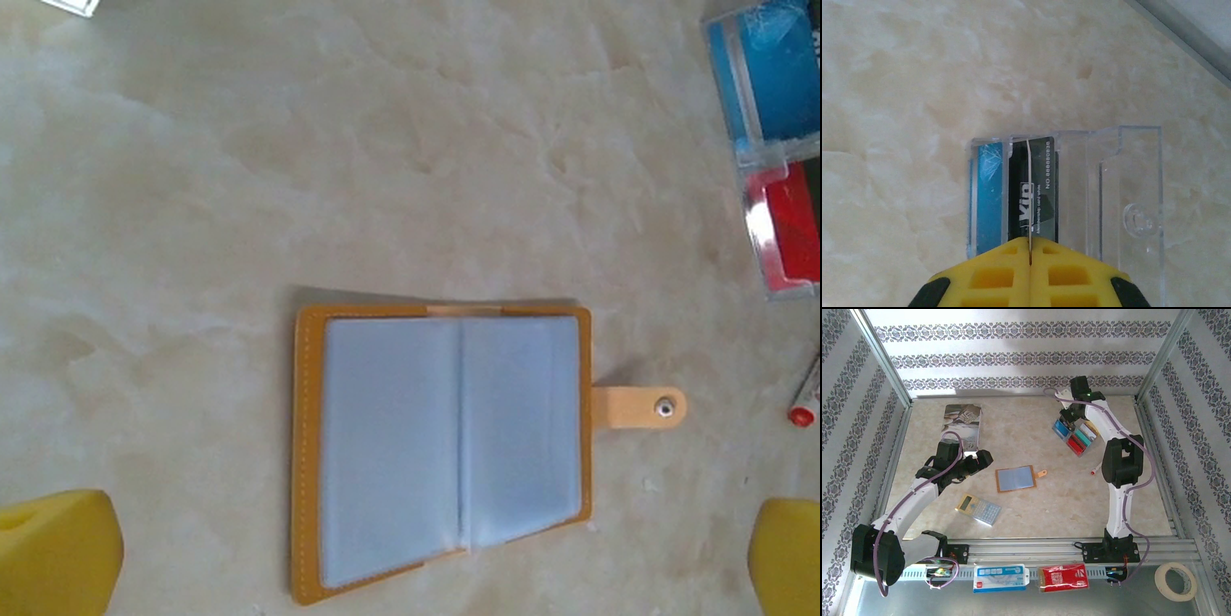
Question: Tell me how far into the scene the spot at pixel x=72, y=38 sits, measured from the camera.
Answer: Approx. 186 millimetres.

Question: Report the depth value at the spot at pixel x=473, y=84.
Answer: Approx. 279 millimetres.

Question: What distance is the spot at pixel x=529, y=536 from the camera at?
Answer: Approx. 284 millimetres.

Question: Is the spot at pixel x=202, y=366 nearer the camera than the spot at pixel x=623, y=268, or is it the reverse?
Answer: The spot at pixel x=202, y=366.

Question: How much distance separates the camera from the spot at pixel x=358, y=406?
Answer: Approx. 231 millimetres.

